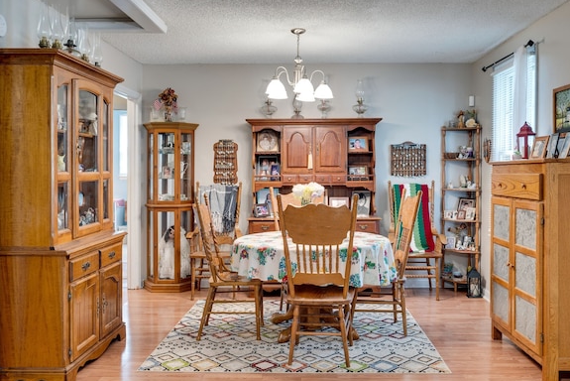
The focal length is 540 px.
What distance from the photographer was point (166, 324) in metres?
4.69

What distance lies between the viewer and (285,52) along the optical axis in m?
5.75

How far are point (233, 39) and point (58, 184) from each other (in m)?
2.47

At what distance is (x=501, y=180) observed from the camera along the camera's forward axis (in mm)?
4057

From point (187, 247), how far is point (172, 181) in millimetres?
780

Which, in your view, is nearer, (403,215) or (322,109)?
(403,215)

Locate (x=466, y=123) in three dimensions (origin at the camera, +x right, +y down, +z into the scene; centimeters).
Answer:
(204, -75, 610)

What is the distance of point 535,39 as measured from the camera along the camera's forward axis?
4.67 metres

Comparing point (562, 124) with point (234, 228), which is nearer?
point (562, 124)

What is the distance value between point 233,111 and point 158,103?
870 mm

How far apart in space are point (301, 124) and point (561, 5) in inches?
110

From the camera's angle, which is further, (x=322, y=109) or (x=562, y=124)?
(x=322, y=109)

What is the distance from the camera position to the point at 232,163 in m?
6.39

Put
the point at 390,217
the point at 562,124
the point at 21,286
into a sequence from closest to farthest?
the point at 21,286, the point at 562,124, the point at 390,217

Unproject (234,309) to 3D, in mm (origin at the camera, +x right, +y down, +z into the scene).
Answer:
(-491, 1150, 5267)

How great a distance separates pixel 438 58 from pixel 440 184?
4.65 feet

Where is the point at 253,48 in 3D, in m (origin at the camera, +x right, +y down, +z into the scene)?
(-0.32, -1.45, 5.56)

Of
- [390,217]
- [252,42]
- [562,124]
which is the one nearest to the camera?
[562,124]

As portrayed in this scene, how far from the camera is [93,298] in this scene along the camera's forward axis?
12.1ft

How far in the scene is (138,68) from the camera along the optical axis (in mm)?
6334

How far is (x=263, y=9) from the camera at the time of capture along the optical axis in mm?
4227

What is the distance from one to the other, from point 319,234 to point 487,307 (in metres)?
2.68

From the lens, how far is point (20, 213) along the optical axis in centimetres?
326
